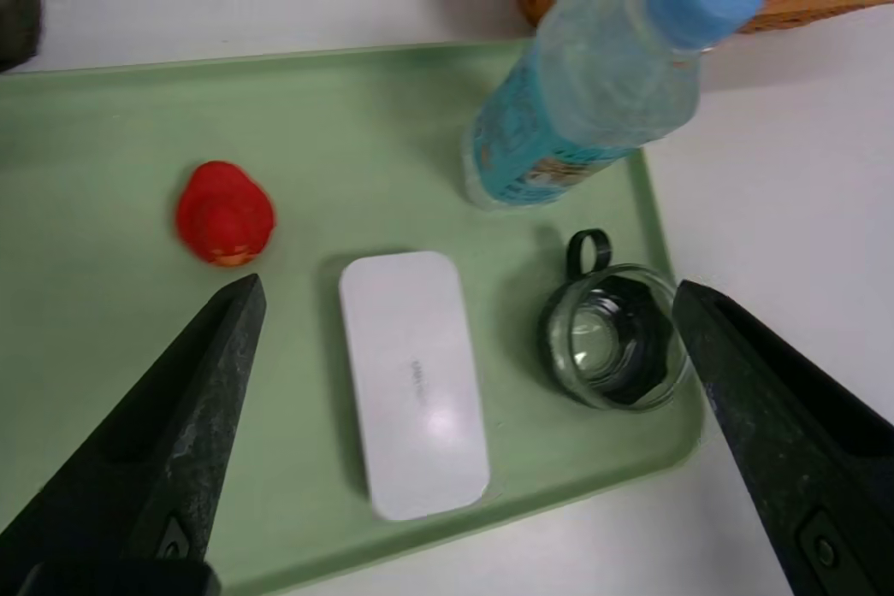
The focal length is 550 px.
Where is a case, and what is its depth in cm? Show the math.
Position in the image: (414, 384)
Opposite edges: (396, 254), (435, 514)
Span in pixels = sqrt((435 - 396)**2 + (514 - 254)**2) = 263 px
True span ~ 12.9 cm
Distance = focal length * true span / span in pixels = 550 * 12.9 / 263 = 27.0 cm
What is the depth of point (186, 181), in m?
0.281
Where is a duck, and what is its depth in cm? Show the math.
Position in the image: (223, 215)
Opposite edges: (187, 181), (260, 253)
Span in pixels = sqrt((260 - 187)**2 + (253 - 181)**2) = 103 px
True span ~ 4.8 cm
Distance = focal length * true span / span in pixels = 550 * 4.8 / 103 = 25.6 cm
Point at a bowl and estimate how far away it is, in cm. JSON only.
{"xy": [615, 338], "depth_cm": 32.7}
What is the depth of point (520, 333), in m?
0.317
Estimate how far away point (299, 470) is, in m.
0.280
